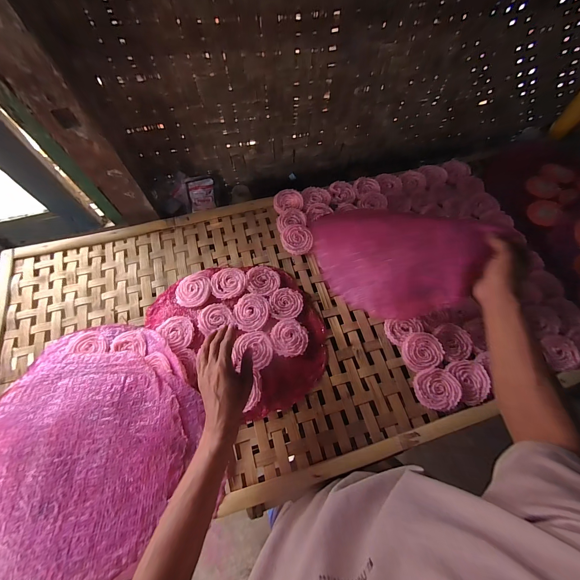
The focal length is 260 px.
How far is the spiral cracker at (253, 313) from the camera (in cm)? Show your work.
Endpoints: (250, 293), (250, 332)
Real size ≈ 8.2 cm
Apparent size = 332 - 293 = 39 px
Depth = focal length * real size / apparent size = 260 * 8.2 / 39 = 54.7 cm
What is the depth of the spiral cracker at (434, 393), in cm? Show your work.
Endpoints: (414, 389), (462, 389)
Real size ≈ 9.2 cm
Apparent size = 462 - 414 = 48 px
Depth = focal length * real size / apparent size = 260 * 9.2 / 48 = 49.8 cm
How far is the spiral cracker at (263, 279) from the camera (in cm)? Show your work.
Endpoints: (246, 281), (280, 281)
Real size ≈ 7.7 cm
Apparent size = 280 - 246 = 34 px
Depth = focal length * real size / apparent size = 260 * 7.7 / 34 = 58.9 cm
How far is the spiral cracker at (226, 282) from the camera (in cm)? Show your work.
Endpoints: (211, 283), (246, 283)
Real size ≈ 7.8 cm
Apparent size = 246 - 211 = 35 px
Depth = focal length * real size / apparent size = 260 * 7.8 / 35 = 57.9 cm
